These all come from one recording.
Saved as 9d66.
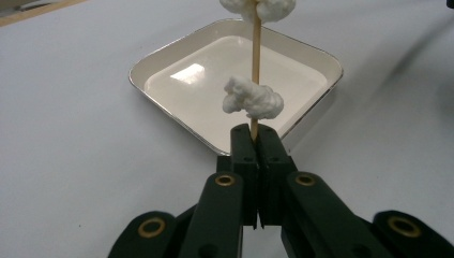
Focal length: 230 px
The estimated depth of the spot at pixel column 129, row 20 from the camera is 30.9 cm.
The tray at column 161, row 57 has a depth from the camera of 22.6 cm.
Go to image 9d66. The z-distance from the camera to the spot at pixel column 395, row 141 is 17.4 cm.
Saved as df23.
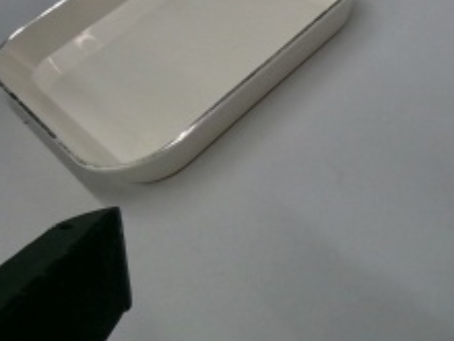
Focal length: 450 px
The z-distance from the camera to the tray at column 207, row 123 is 16.9 cm.
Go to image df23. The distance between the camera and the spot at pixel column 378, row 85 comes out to 17.2 cm.
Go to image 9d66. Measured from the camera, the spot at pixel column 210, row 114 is 19.2 cm away.
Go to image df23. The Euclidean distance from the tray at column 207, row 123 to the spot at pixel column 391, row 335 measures 9.7 cm.
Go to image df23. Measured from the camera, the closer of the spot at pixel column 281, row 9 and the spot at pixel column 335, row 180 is the spot at pixel column 335, row 180.
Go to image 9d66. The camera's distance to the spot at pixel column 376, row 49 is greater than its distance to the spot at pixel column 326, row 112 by 6.0 cm.
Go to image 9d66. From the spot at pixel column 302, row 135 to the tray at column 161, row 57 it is 15.1 cm.
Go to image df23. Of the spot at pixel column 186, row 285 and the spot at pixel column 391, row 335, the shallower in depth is the spot at pixel column 391, row 335.
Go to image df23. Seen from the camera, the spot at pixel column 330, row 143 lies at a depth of 16.3 cm.
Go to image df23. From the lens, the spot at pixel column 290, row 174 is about 16.1 cm away.
